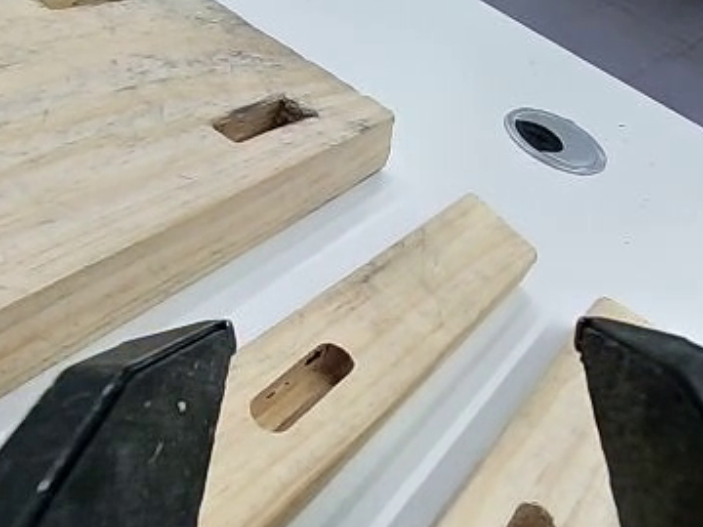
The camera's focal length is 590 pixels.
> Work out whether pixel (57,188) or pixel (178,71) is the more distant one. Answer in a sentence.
It's pixel (178,71).
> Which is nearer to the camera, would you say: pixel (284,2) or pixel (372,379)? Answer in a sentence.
Pixel (372,379) is nearer.
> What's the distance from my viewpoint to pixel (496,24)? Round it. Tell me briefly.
Maybe 41 cm.
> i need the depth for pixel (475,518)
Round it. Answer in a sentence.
That's 13 cm.
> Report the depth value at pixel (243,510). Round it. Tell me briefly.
Approximately 12 cm.
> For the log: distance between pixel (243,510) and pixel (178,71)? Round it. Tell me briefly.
Around 15 cm, point to point.
